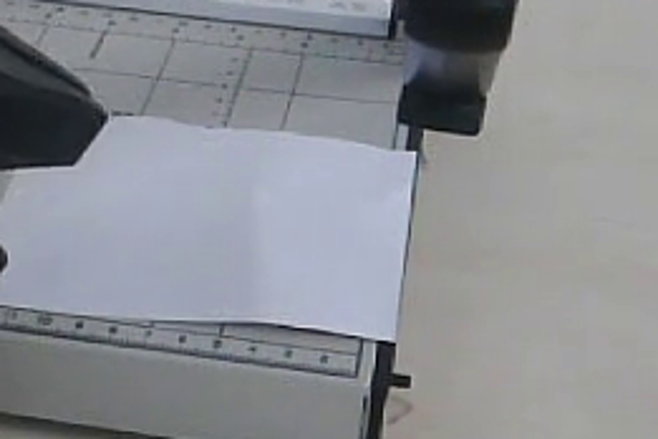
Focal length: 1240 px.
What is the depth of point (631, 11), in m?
0.598
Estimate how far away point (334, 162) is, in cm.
41.8
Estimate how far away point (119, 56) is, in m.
0.473
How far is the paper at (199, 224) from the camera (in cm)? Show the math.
Physical size ≈ 12.8 cm
Opposite edges: (3, 206), (407, 243)
Apparent size = √((407 − 3)² + (243 − 206)²) = 406 px
Distance from the camera = focal length × physical size ÷ apparent size = 1240 × 12.8 ÷ 406 = 39.1 cm
